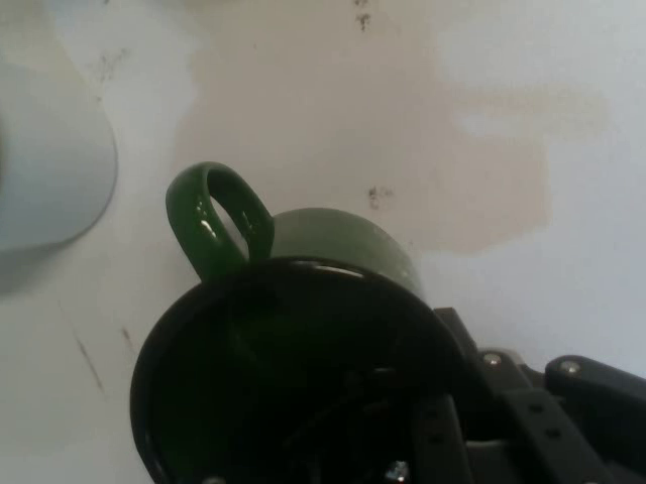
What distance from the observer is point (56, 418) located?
0.305 m

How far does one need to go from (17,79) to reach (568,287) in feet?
0.745

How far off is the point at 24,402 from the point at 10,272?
0.216 feet

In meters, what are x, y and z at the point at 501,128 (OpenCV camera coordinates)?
(0.070, -0.045, 0.244)

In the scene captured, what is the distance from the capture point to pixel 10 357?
308 mm

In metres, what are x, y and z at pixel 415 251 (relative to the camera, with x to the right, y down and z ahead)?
(0.038, 0.005, 0.256)

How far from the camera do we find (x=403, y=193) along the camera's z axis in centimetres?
25.5

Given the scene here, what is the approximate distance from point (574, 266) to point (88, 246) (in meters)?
0.217

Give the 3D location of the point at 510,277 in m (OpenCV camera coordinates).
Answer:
(0.076, 0.015, 0.249)

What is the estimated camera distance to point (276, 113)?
0.264m

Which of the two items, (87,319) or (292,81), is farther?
(87,319)

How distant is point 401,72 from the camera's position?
251mm

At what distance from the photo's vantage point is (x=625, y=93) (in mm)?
233

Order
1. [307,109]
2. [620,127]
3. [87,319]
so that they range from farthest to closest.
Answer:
[87,319]
[307,109]
[620,127]

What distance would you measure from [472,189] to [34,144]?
0.552ft

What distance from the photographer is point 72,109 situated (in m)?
0.260

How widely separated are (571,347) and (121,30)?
0.775 feet

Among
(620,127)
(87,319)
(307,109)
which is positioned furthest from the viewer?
(87,319)

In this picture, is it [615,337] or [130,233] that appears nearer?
[615,337]

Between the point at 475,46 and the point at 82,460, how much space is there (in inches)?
10.44

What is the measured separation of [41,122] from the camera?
232 millimetres

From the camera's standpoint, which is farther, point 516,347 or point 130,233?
point 130,233

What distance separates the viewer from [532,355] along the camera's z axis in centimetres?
24.9
